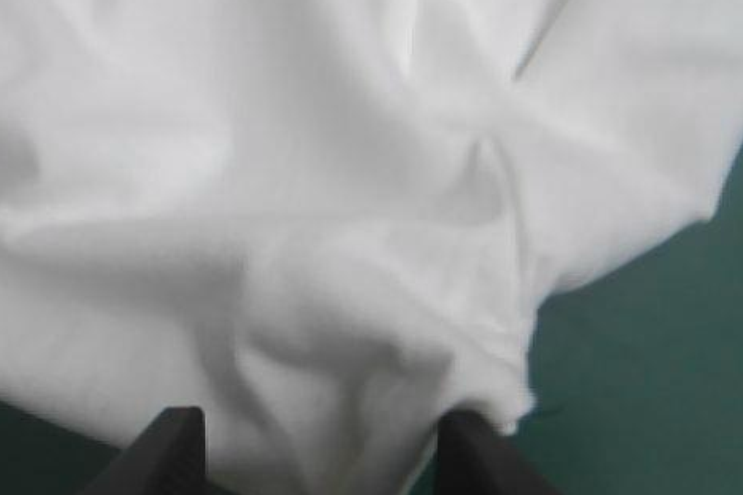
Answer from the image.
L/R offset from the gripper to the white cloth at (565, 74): 6 centimeters to the right
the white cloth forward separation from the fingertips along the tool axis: 8 centimeters
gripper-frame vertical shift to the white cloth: 5 centimeters up
